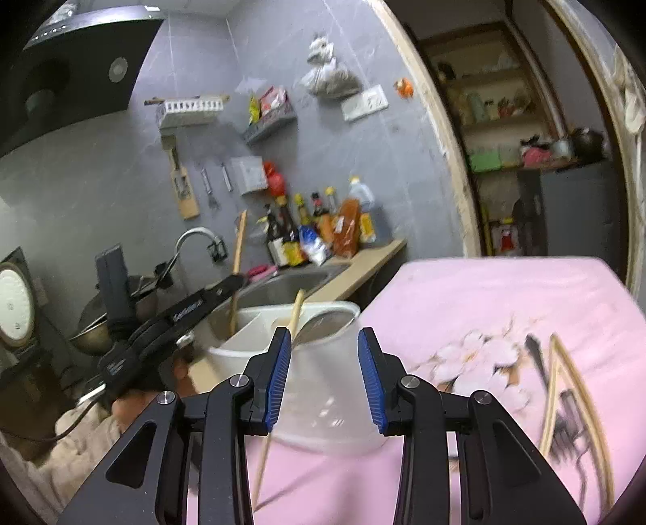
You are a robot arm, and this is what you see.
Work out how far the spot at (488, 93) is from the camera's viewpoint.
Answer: 47.8 inches
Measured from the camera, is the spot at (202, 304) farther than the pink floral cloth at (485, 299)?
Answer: no
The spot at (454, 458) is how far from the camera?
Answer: 5.0 inches
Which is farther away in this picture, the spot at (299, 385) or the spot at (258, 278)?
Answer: the spot at (258, 278)
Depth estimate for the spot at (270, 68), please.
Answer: 33.3 inches
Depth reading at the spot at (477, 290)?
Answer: 13.4 inches
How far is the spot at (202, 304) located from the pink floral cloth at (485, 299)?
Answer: 14.4 inches
